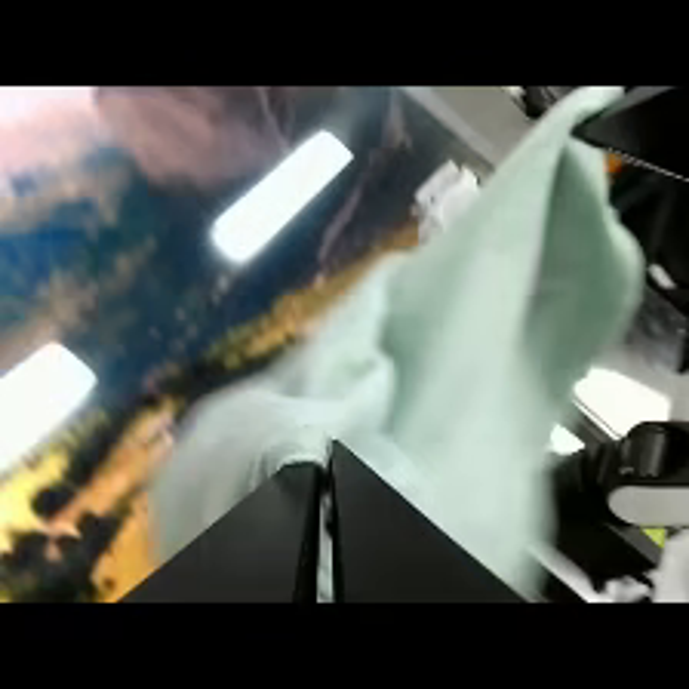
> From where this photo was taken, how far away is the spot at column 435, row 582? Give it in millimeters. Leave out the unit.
111
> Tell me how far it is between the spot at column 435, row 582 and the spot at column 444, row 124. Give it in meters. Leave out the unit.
1.07
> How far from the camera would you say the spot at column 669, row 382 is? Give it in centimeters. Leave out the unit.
105
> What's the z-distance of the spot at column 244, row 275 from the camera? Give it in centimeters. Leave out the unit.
76
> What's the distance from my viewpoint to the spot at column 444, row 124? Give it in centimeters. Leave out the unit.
110
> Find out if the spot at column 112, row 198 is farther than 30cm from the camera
Yes
